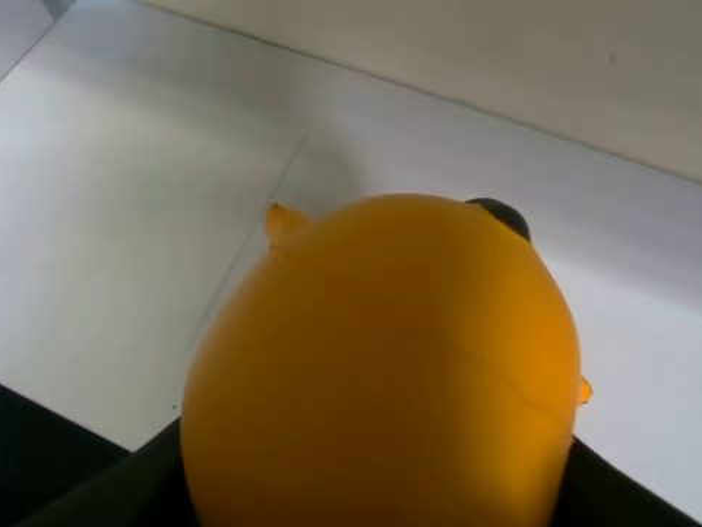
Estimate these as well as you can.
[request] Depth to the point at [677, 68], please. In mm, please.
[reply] About 171 mm
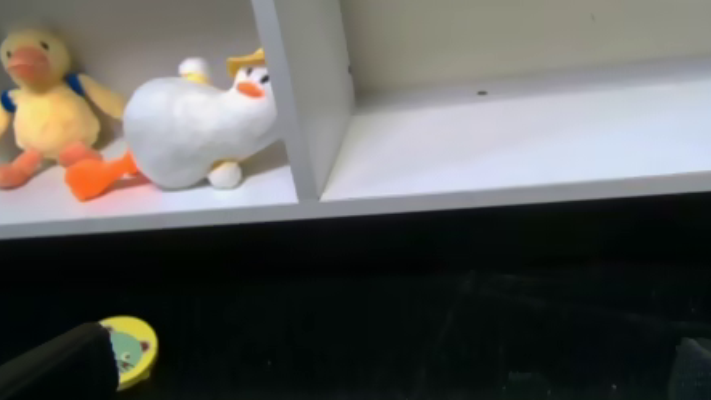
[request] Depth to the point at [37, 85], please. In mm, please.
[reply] About 425 mm
